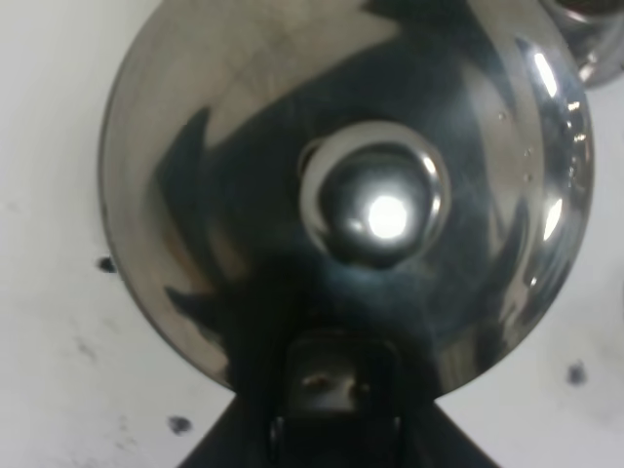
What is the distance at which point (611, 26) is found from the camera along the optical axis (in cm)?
26.2

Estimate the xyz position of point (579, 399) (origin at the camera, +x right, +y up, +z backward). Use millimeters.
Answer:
(115, -72, -257)

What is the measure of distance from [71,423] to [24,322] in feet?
0.157

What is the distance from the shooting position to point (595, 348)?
0.854 ft

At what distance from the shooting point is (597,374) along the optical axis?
0.259m

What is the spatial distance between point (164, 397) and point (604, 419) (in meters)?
0.188

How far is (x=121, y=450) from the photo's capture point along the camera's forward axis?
0.250 metres

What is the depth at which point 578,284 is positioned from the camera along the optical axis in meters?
0.265

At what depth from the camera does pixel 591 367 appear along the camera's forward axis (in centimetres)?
25.9

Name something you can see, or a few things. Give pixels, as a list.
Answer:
- loop handle (375, 200)

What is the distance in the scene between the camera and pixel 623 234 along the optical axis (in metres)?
0.269

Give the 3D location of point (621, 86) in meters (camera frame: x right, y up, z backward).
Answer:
(0.146, 0.069, -0.281)

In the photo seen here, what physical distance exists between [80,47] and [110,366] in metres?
0.147

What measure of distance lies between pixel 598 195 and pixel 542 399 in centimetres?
9.5

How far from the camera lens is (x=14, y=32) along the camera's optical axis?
0.926 ft
